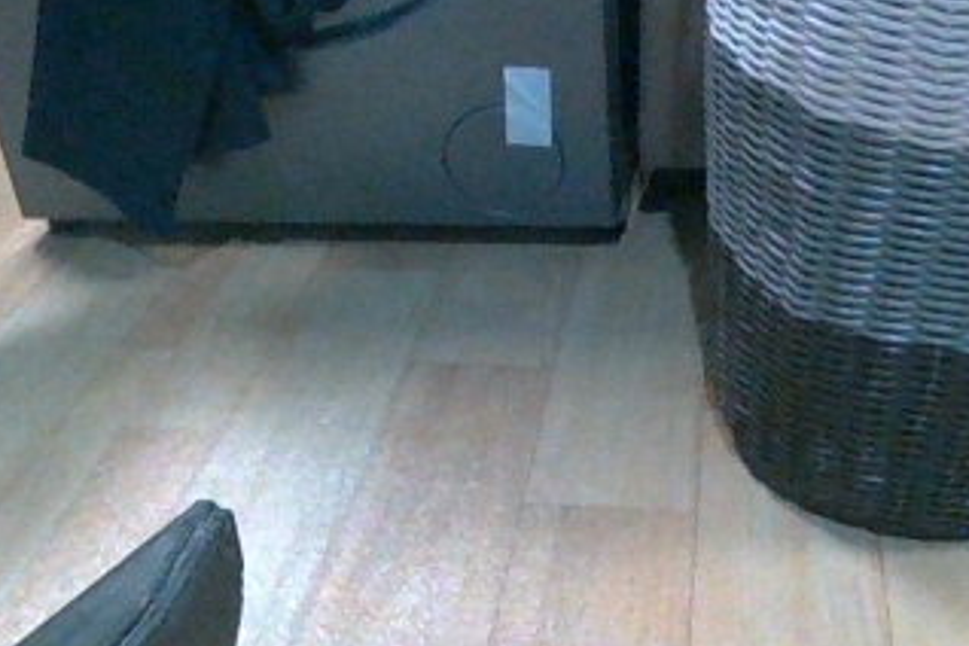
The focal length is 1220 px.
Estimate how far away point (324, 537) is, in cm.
83.5
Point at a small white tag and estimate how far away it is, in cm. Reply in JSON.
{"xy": [525, 83], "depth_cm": 107.0}
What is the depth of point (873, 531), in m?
0.836
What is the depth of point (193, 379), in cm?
99.7
